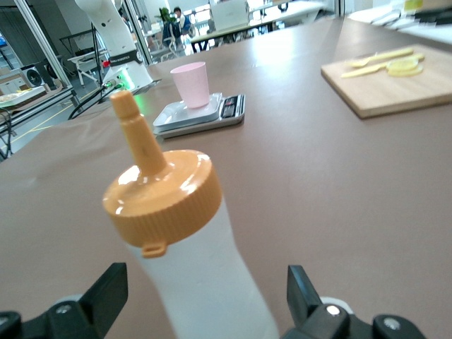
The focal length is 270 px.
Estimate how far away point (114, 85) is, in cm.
110.4
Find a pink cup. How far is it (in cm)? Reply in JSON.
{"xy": [191, 75], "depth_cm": 55.9}
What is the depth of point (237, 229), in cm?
31.0
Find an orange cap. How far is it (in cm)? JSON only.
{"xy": [164, 199], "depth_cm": 10.7}
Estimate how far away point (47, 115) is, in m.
1.726
